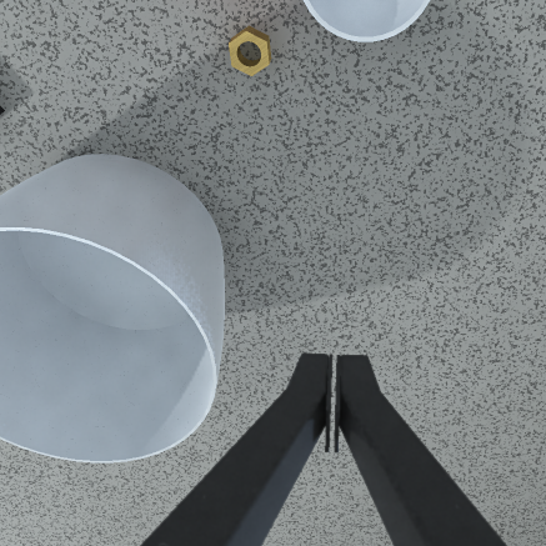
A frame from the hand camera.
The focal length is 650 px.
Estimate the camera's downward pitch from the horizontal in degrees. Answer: 55
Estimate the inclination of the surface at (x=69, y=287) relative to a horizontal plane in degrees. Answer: 0
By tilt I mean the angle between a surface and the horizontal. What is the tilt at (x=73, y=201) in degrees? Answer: 84
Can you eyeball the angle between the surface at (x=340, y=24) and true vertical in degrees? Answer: 18
